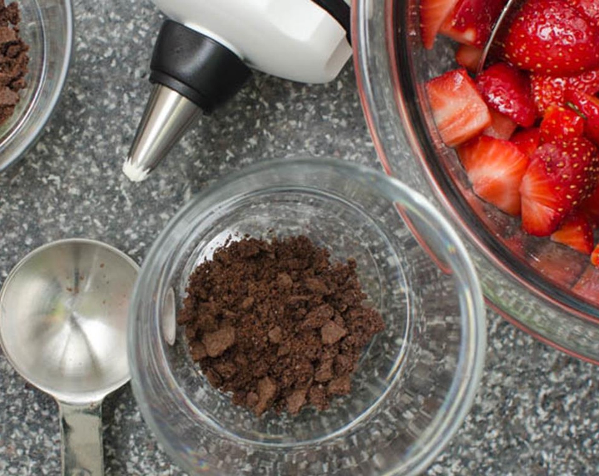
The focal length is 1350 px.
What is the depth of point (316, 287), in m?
0.35
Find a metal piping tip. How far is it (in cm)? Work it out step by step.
Pixel: (158, 130)
Edge pixels: (131, 179), (179, 94)
Size in pixels = √((179 - 131)² + (179 - 94)²) = 98 px
True size ≈ 2.5 cm
Distance from the camera = focal length × true size / size in pixels = 1350 × 2.5 / 98 = 34.4 cm
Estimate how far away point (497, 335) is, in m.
0.37
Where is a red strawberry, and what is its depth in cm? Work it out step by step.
Pixel: (494, 171)
Edge pixels: (475, 138), (519, 212)
Size in pixels = √((519 - 475)² + (212 - 138)²) = 86 px
True size ≈ 2.1 cm
Distance from the camera = focal length × true size / size in pixels = 1350 × 2.1 / 86 = 33.0 cm
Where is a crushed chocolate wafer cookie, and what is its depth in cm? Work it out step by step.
Pixel: (277, 323)
Edge pixels: (187, 296), (361, 349)
Size in pixels = √((361 - 187)² + (349 - 296)²) = 182 px
True size ≈ 4.7 cm
Distance from the camera = focal length × true size / size in pixels = 1350 × 4.7 / 182 = 34.9 cm
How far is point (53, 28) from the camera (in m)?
0.37
